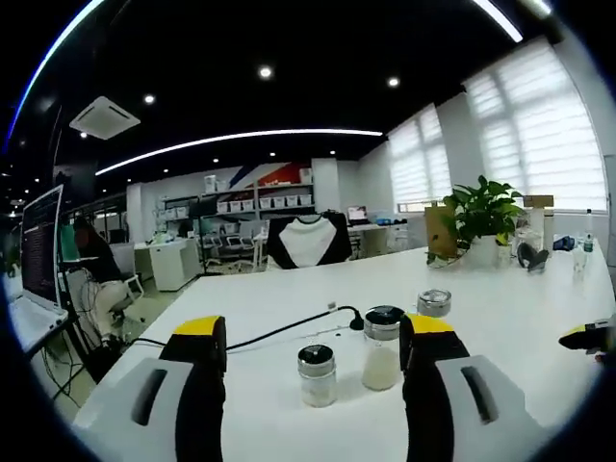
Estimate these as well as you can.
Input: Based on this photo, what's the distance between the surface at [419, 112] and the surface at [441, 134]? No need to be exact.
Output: That's roughly 69 centimetres.
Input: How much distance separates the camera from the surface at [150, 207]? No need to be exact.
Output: About 392 centimetres.
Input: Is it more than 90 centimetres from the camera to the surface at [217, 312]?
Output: Nope
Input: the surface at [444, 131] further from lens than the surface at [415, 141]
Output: Nope
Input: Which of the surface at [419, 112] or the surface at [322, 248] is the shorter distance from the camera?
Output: Closer: the surface at [322, 248]
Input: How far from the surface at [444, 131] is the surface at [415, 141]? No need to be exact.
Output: approx 77 centimetres
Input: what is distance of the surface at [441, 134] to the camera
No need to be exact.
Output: I'd estimate 237 centimetres.
